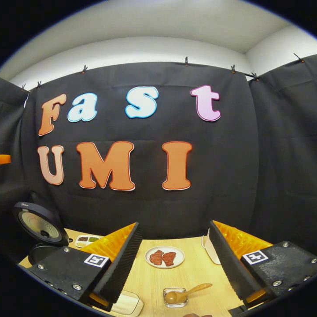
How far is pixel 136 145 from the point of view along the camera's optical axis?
78.5 cm

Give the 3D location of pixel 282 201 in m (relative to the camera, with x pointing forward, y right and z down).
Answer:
(0.541, 0.714, 0.283)

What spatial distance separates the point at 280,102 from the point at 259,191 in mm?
703

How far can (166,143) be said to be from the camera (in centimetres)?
78.7

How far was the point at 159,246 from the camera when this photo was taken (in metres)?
0.65

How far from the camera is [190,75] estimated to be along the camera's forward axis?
78.7 centimetres

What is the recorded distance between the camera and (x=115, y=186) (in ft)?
2.60

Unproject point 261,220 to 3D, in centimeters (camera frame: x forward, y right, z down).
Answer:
(66.2, 67.5, 47.4)

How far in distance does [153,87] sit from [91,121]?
449mm

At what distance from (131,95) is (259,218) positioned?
1246mm

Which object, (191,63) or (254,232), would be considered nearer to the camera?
(254,232)

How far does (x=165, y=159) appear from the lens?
0.80 m

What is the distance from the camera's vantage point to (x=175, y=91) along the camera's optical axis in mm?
786

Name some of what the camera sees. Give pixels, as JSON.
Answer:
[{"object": "cooker", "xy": [41, 225]}, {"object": "wooden spoon", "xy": [193, 290]}, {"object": "small glass bowl", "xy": [174, 296]}]

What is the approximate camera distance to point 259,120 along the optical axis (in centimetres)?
78.9

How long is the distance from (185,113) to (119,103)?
410 mm
